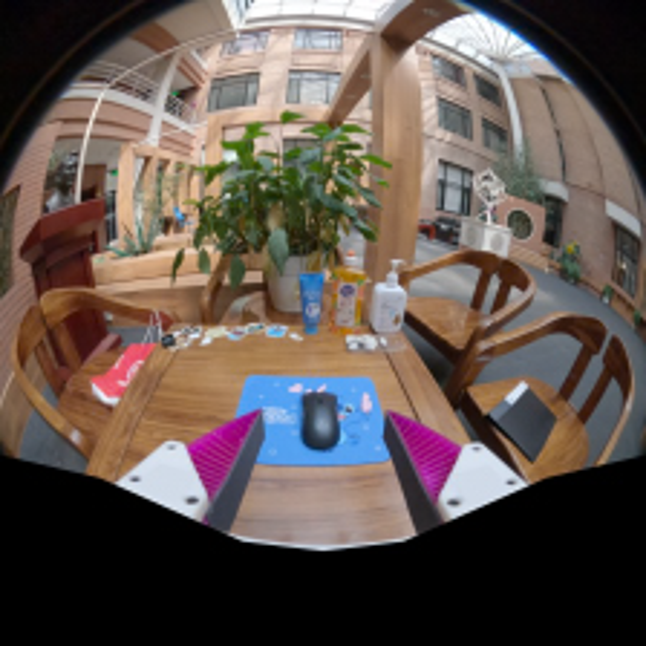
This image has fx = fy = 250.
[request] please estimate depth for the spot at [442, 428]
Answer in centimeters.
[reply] 38.4 cm
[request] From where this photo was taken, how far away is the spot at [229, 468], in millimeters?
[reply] 89 mm
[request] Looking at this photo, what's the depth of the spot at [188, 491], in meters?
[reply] 0.064 m
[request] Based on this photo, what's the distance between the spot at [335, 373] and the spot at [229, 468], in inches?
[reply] 17.5 in
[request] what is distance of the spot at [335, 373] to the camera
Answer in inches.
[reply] 20.7 in
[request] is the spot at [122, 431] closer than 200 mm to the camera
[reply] nope
